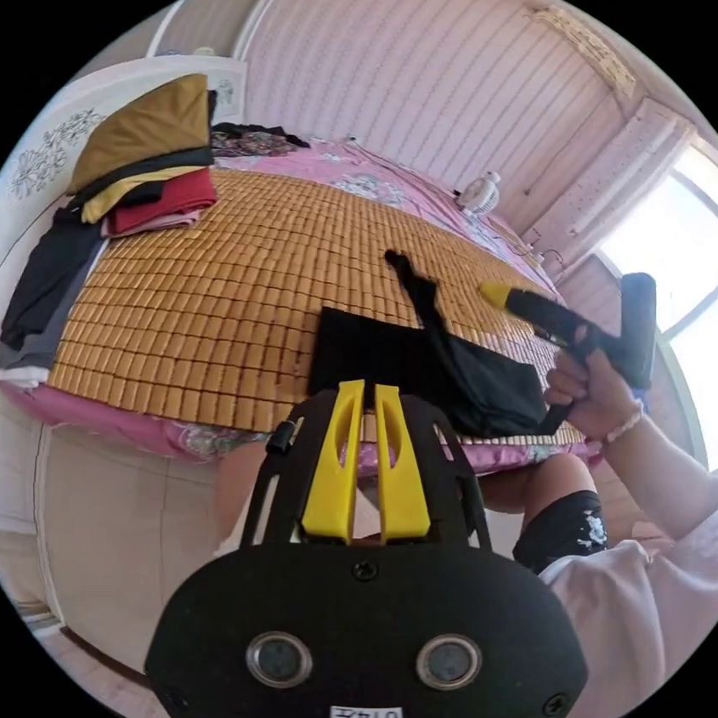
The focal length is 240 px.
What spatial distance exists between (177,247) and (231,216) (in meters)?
0.201

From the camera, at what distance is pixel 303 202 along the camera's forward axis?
29.06 inches

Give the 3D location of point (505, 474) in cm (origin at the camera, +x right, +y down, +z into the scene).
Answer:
(48.9, 38.0, 64.4)

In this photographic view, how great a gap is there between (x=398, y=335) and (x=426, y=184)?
67.67 inches

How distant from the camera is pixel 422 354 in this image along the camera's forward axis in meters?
0.498

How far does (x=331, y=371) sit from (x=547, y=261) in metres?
2.642

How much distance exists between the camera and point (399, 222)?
900mm

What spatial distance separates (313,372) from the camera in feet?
1.306

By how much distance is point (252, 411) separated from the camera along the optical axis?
0.338 metres

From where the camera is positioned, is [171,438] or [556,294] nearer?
[171,438]

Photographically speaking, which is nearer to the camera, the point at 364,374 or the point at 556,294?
the point at 364,374

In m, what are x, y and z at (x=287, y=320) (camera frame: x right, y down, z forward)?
(-0.137, -0.074, 0.447)

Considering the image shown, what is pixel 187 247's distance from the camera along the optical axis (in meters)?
0.468

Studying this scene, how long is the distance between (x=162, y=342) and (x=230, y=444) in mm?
215

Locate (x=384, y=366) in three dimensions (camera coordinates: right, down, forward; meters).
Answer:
(0.048, 0.014, 0.449)

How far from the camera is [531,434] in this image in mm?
504

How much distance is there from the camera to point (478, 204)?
1300 mm

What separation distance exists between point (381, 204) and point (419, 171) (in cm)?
145.6

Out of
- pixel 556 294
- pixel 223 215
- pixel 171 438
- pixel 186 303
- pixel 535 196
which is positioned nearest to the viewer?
pixel 171 438

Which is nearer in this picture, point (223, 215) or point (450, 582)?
point (450, 582)

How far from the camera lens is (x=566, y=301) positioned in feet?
5.889

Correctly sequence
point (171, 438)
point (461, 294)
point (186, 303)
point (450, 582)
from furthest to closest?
point (461, 294) > point (186, 303) > point (171, 438) > point (450, 582)

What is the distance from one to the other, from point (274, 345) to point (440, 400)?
1.085 feet
